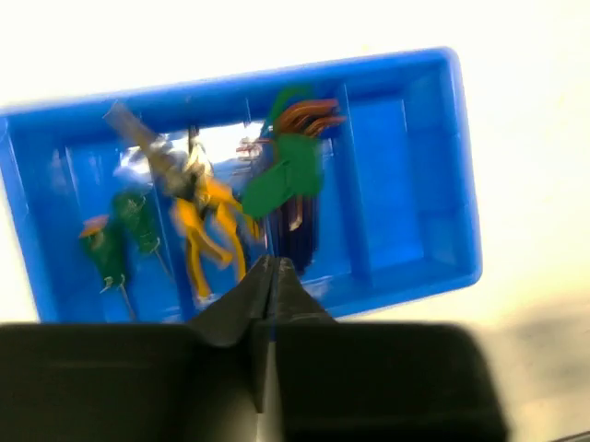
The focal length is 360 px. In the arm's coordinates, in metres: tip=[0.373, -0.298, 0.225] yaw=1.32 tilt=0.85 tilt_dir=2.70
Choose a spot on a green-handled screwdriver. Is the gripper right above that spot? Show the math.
Green-handled screwdriver: pixel (101, 238)
Where the gripper would land: (241, 232)
Error right in the image: about -0.118 m
Error up in the image: about -0.003 m
Image right, in the arm's axes = (cos(yaw), sin(yaw)) = (cos(1.32), sin(1.32)) = (0.248, 0.969)
Image up, in the arm's axes = (-sin(yaw), cos(yaw)) = (-0.969, 0.248)
Move = error right * image right + error up * image up = -0.118 * (0.248, 0.969) + (-0.003) * (-0.969, 0.248) = (-0.026, -0.115) m
Goal = tip + move = (0.373, -0.298) + (-0.026, -0.115) = (0.347, -0.413) m
Length of the move = sqrt((-0.026)^2 + (-0.115)^2) = 0.118 m
Lined up (within 0.02 m)? 0.118 >= 0.02, so no
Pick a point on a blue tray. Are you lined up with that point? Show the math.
Blue tray: pixel (400, 229)
Where the gripper would land: (241, 232)
Error right in the image: about 0.165 m
Error up in the image: about -0.001 m
Image right, in the arm's axes = (cos(yaw), sin(yaw)) = (cos(1.32), sin(1.32)) = (0.248, 0.969)
Image up, in the arm's axes = (-sin(yaw), cos(yaw)) = (-0.969, 0.248)
Move = error right * image right + error up * image up = 0.165 * (0.248, 0.969) + (-0.001) * (-0.969, 0.248) = (0.042, 0.160) m
Goal = tip + move = (0.373, -0.298) + (0.042, 0.160) = (0.415, -0.138) m
Length of the move = sqrt(0.042^2 + 0.160^2) = 0.165 m
Lined up (within 0.02 m)? 0.165 >= 0.02, so no
